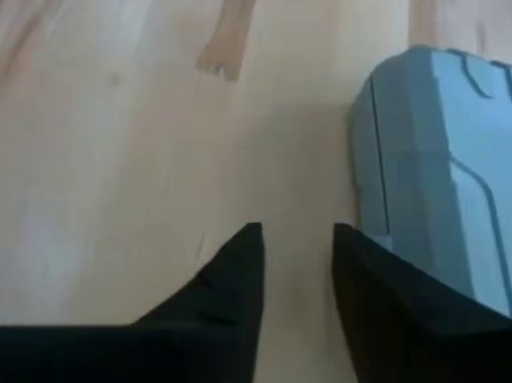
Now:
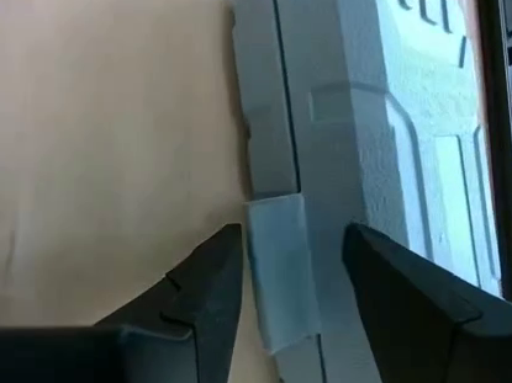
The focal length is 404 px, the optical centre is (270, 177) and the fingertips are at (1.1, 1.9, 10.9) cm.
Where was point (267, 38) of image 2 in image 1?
[369, 127]
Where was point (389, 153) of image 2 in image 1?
[450, 202]
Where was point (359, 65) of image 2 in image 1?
[425, 141]
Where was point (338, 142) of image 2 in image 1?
[412, 194]
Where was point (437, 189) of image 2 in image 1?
out of view
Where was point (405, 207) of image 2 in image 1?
[467, 247]
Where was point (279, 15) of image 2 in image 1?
[376, 110]
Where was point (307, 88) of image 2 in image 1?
[393, 159]
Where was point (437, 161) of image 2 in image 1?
out of view
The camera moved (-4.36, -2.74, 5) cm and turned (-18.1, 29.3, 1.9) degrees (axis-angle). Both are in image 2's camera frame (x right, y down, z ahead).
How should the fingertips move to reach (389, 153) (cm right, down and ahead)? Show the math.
Match in image 1: (450, 202)
Lens distortion: small
Corrected for the turn = (450, 202) rotated by (18.1, -29.3, -1.9) degrees = (232, 70)
Parallax in x = 232 - 389 = -157 px
Pixels from centre = 232 - 270 = -38 px
Depth = (focal length × move right - pixels from centre × move ahead) / parallax = (404 × (-4.36) - (-38) × 5) / (-157) = (-1761.44 - (-190)) / (-157) = -1571.44 / (-157) = 10.0 cm
Right of the camera = (x - centre x) × depth / focal length = (389 - 270) × 10.0 / 404 = 2.9 cm
Down from the camera = (y - centre y) × depth / focal length = (153 - 177) × 10.0 / 404 = -0.6 cm
From the fingertips = (right, down, depth) - fingertips = (2.9, -0.6, 10.0) - (1.1, 1.9, 10.9) = (1.8, -2.5, -0.9) cm
Between the fingers? no
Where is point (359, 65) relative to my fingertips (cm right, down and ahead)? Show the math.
Match in image 1: (425, 141)
Lens distortion: small
Corrected for the turn = (425, 141) rotated by (18.1, -29.3, -1.9) degrees = (209, 6)
Parallax in x = 209 - 359 = -150 px
Pixels from centre = 209 - 270 = -61 px
Depth = (focal length × move right - pixels from centre × move ahead) / parallax = (404 × (-4.36) - (-61) × 5) / (-150) = (-1761.44 - (-305)) / (-150) = -1456.44 / (-150) = 9.7 cm
Right of the camera = (x - centre x) × depth / focal length = (359 - 270) × 9.7 / 404 = 2.1 cm
Down from the camera = (y - centre y) × depth / focal length = (65 - 177) × 9.7 / 404 = -2.7 cm
From the fingertips = (right, down, depth) - fingertips = (2.1, -2.7, 9.7) - (1.1, 1.9, 10.9) = (1.0, -4.6, -1.2) cm
Between the fingers? no
